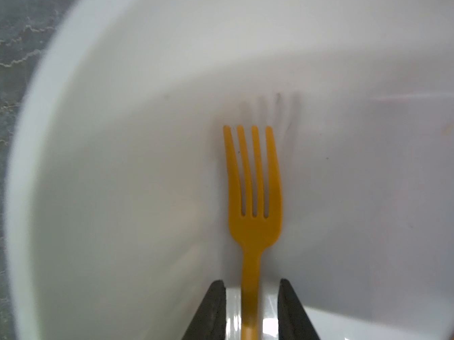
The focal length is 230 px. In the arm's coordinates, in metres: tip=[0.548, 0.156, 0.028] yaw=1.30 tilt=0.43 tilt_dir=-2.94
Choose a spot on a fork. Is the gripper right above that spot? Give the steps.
Fork: at (255, 228)
Going straight down, the gripper lands at: (250, 291)
Gap right in the picture ≈ 0.002 m
Gap up in the picture ≈ 0.026 m
Picture right, in the arm's axes = (cos(yaw), sin(yaw)) = (cos(1.30), sin(1.30)) = (0.267, 0.964)
Picture up, in the arm's axes = (-sin(yaw), cos(yaw)) = (-0.964, 0.267)
Move = gap right · picture right + gap up · picture up = 0.002 · (0.267, 0.964) + 0.026 · (-0.964, 0.267) = (-0.025, 0.009) m
Goal = tip + move = (0.548, 0.156) + (-0.025, 0.009) = (0.523, 0.165) m
Length of the move = √((-0.025)² + 0.009²) = 0.027 m
Lined up (within 0.02 m)? 0.027 ≥ 0.02, so no
